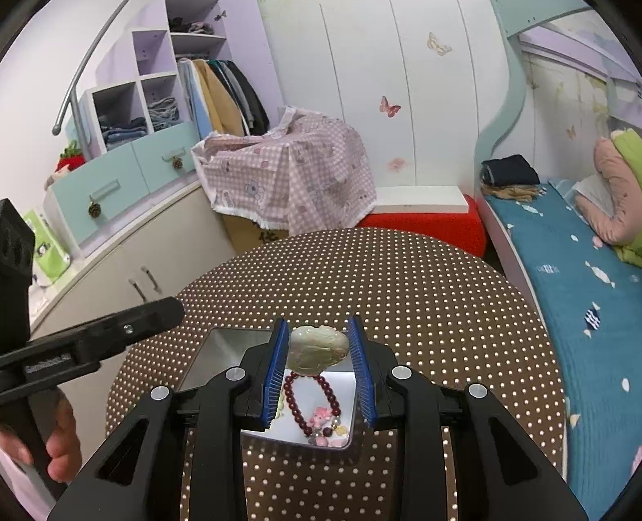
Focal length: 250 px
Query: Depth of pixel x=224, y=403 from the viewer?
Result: Roughly 62 mm.
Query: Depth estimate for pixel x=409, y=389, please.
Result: About 68 mm.
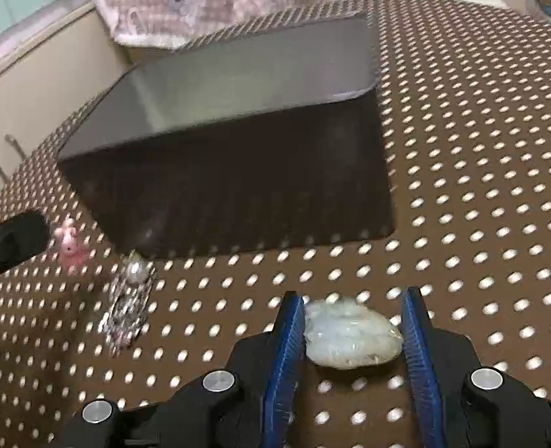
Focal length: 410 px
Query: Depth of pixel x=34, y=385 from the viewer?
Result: Roughly 166 mm.
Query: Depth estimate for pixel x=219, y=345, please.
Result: About 155 mm.
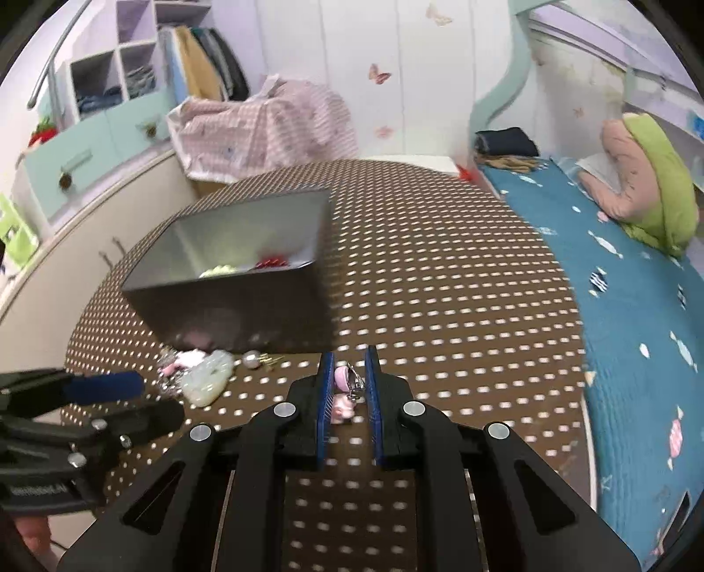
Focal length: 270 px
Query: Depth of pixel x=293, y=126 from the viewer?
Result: Roughly 835 mm.
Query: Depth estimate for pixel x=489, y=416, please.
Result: About 122 mm.
